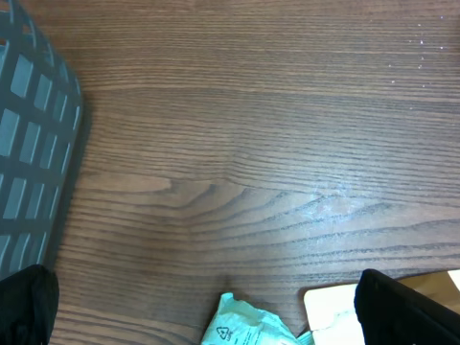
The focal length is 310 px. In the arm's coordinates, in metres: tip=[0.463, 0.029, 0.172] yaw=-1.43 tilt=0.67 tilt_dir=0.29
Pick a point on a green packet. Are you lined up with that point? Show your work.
Green packet: pixel (244, 325)
Where the gripper would land if it went straight down: (226, 253)
Gap right in the image ≈ 0.014 m
Gap up in the image ≈ -0.051 m
Image right, in the arm's axes = (cos(yaw), sin(yaw)) = (cos(-1.43), sin(-1.43)) = (0.140, -0.990)
Image up, in the arm's axes = (-sin(yaw), cos(yaw)) = (0.990, 0.140)
Move = gap right · image right + gap up · image up = 0.014 · (0.140, -0.990) + (-0.051) · (0.990, 0.140) = (-0.049, -0.021) m
New position = tip + move = (0.463, 0.029) + (-0.049, -0.021) = (0.414, 0.008) m
Distance to move = √((-0.049)² + (-0.021)²) = 0.053 m
Lined up (within 0.02 m)? 0.053 ≥ 0.02, so no
